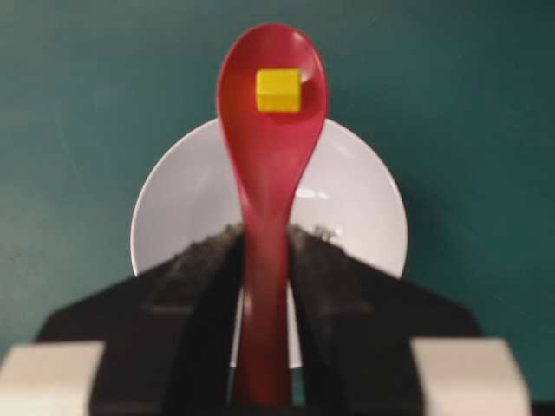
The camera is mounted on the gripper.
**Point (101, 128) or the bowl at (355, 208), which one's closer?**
bowl at (355, 208)

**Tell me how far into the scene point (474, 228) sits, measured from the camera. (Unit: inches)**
14.6

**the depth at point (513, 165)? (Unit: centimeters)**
38.6

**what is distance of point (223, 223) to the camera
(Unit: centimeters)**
35.9

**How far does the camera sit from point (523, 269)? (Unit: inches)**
14.2

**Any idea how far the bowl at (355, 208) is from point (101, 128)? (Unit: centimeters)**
19.5

